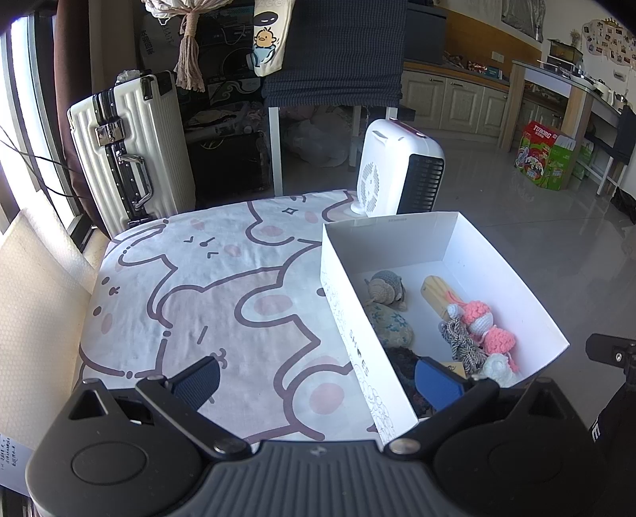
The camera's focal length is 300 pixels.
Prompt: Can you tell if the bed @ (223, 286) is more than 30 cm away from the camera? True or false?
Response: True.

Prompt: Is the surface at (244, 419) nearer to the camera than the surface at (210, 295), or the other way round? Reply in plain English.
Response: The surface at (244, 419) is nearer the lens.

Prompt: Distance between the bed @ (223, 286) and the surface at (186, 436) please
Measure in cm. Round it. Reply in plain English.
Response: They're about 47 cm apart.

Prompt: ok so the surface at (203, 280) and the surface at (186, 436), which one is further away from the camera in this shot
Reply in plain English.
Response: That would be the surface at (203, 280).

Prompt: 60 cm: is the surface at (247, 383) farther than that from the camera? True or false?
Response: False.

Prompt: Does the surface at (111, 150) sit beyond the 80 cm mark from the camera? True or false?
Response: False.

